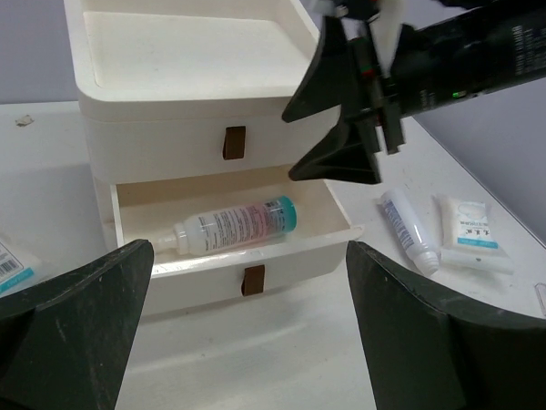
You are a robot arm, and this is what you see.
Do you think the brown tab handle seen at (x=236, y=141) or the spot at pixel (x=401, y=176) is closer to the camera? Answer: the brown tab handle seen at (x=236, y=141)
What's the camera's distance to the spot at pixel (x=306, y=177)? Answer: 12.3 in
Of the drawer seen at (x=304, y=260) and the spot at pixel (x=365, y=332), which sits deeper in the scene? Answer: the drawer seen at (x=304, y=260)
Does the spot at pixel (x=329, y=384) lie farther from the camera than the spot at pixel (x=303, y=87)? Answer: yes
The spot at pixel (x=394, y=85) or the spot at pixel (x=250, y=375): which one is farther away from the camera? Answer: the spot at pixel (x=250, y=375)
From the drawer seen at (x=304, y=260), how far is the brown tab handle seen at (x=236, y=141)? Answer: 5.5 in
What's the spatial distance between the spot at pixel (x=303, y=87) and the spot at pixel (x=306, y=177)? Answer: 3.0 in
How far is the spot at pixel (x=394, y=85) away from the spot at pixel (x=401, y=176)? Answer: 20.5 in
